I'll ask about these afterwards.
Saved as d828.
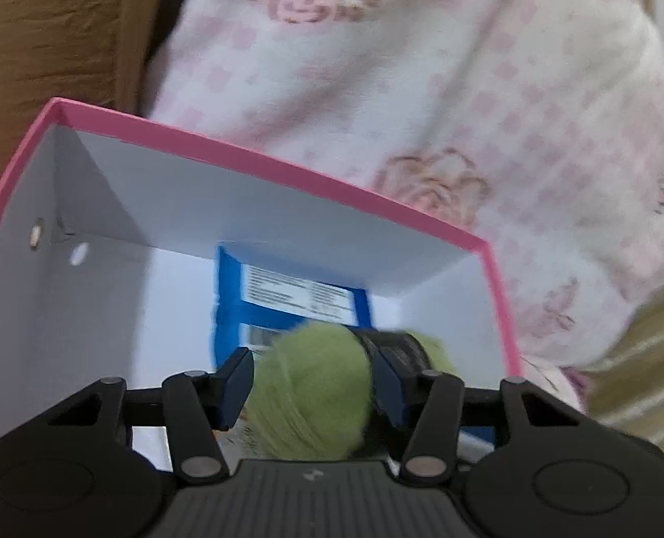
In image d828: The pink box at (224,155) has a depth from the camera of 16.9 cm.
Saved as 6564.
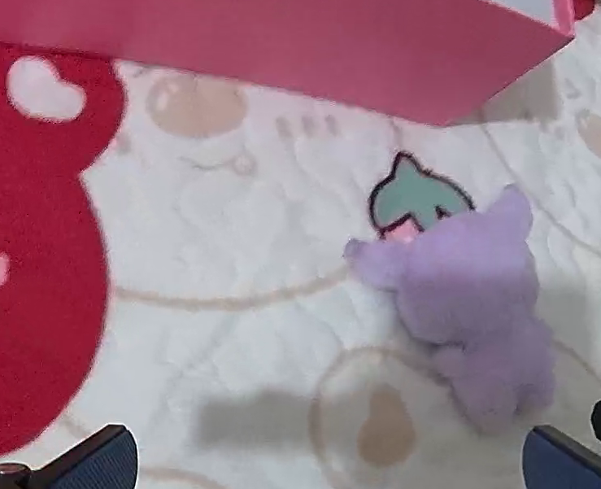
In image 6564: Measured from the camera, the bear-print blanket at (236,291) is 26.2 cm away.
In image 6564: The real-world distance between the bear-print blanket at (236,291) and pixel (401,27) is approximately 13.2 cm.
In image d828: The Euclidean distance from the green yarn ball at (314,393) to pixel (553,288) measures 29.4 cm.
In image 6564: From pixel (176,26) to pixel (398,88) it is 10.9 cm.
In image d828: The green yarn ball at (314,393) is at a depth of 13.0 cm.
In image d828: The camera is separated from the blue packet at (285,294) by 24.6 cm.
